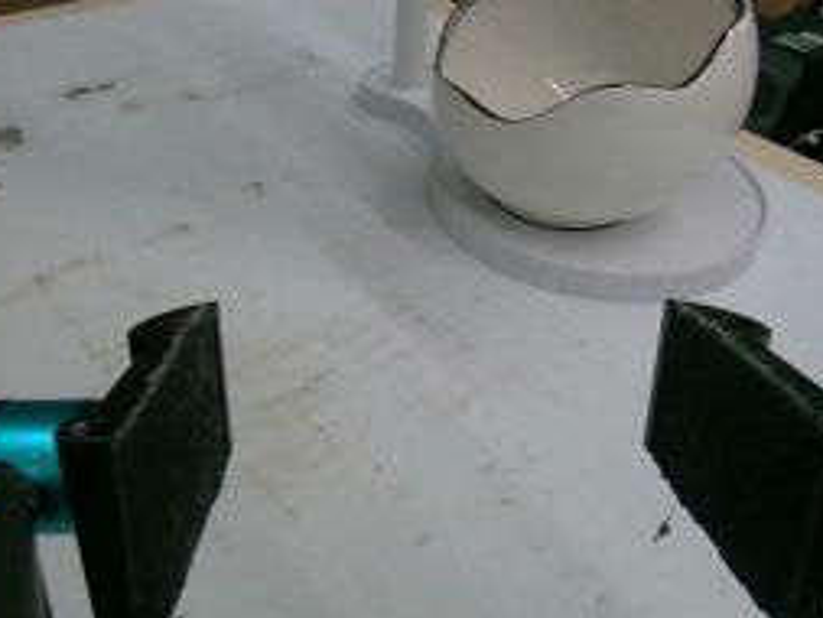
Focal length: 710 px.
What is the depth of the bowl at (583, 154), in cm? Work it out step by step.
Physical size: about 12.5 cm
Edge pixels: (434, 113), (746, 113)
Size in pixels = 746 - 434 = 312 px
Distance from the camera = focal length * physical size / size in pixels = 710 * 12.5 / 312 = 28.4 cm
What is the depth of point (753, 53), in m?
0.27
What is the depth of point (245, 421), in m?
0.26
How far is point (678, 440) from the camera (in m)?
0.10
